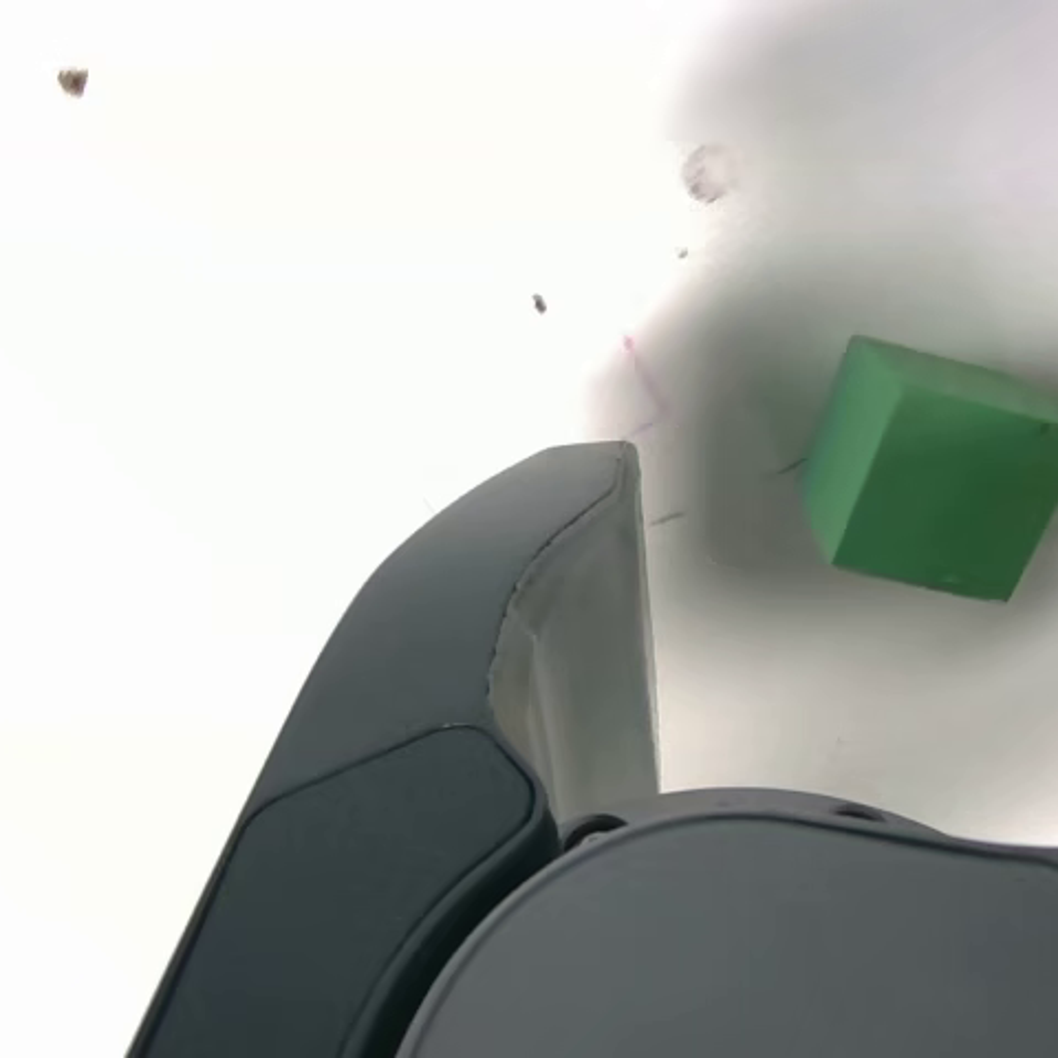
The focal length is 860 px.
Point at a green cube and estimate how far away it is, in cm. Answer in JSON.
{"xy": [940, 466], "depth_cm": 16.4}
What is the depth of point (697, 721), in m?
0.240
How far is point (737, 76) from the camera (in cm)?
16.9
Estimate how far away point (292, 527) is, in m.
0.214
